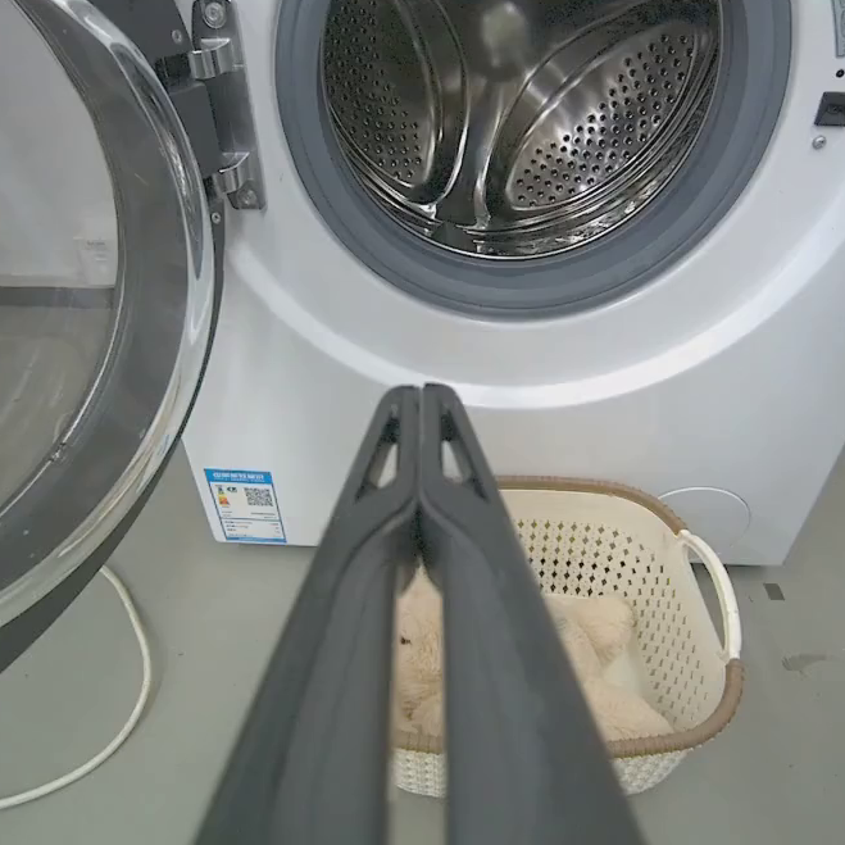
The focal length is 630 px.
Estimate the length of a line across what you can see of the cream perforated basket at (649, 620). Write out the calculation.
True size ~ 23.1 cm
Endpoints: (592, 481), (701, 744)
Size in the image = sqrt((701 - 592)**2 + (744 - 481)**2) = 285 px
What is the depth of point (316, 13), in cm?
40.2
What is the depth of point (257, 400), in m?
0.564
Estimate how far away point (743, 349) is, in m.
0.498
